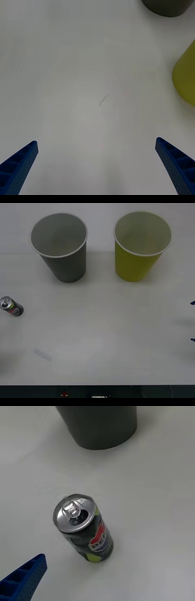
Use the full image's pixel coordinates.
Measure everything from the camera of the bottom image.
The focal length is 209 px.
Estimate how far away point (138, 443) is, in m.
0.450
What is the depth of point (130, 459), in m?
0.425
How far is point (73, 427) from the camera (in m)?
0.421
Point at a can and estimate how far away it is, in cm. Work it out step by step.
Position in the image: (85, 528)
Edges: (66, 538), (103, 519)
Size in the image = √((103 − 66)² + (538 − 519)²) = 42 px
True size ≈ 4.9 cm
Distance = focal length × true size / size in the image = 209 × 4.9 / 42 = 24.4 cm
